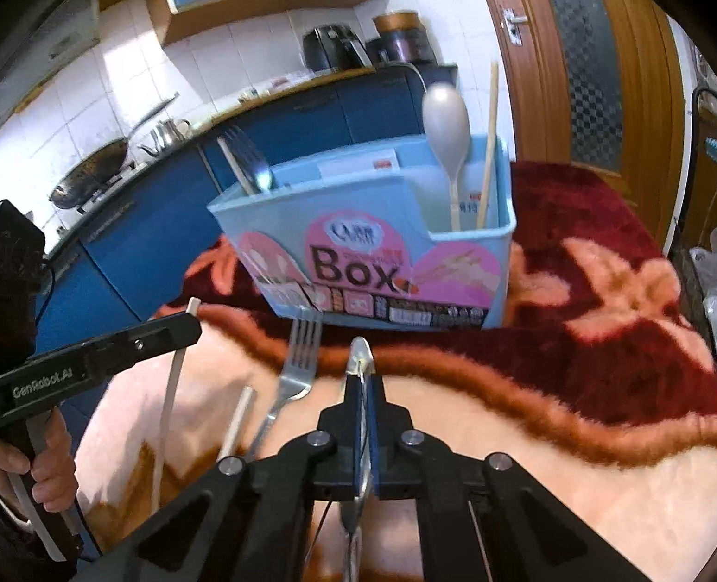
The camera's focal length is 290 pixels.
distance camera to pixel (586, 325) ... 0.136m
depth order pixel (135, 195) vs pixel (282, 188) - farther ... pixel (135, 195)
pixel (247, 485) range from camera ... 0.058m
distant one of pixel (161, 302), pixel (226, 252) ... pixel (161, 302)
